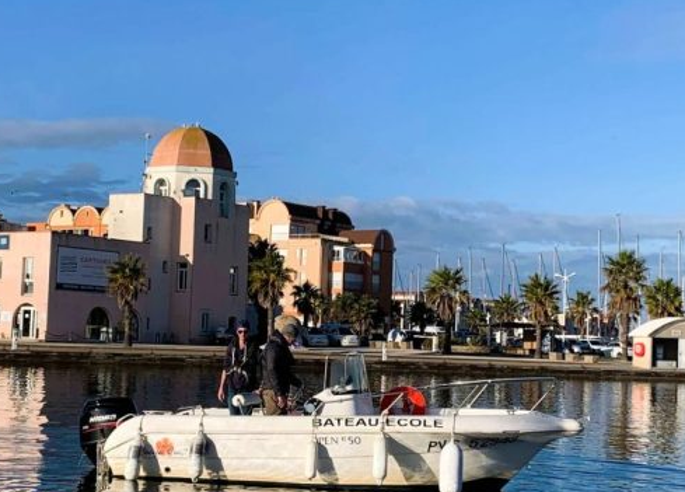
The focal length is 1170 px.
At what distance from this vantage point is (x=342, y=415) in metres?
18.6

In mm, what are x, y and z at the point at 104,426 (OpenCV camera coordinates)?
(-4165, 3161, 20230)

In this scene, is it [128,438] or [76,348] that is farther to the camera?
[76,348]

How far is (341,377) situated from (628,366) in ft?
202

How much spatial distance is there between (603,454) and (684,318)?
51.1 m

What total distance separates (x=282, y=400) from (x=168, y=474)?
2.25 m

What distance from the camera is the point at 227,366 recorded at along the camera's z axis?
65.6 feet

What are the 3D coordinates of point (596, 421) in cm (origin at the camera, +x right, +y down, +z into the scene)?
(815, 564, 3771)

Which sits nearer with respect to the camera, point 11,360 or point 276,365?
point 276,365

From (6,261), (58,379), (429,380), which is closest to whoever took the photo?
(58,379)

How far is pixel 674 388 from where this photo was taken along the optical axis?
204ft

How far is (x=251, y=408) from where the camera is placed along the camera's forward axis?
19.6 meters

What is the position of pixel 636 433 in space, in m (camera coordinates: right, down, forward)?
(8.32, 5.32, 33.22)

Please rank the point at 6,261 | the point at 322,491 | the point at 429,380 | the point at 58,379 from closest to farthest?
the point at 322,491
the point at 58,379
the point at 429,380
the point at 6,261

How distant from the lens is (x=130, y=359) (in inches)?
2553

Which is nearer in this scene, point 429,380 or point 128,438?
point 128,438

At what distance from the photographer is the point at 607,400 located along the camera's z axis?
50204mm

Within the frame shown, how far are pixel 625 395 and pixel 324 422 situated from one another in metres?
38.1

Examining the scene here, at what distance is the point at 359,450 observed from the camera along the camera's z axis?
18590 millimetres

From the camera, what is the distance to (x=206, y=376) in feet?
188

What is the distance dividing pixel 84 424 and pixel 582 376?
52227mm

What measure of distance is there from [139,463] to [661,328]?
201ft

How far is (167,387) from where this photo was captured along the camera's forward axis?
4734cm
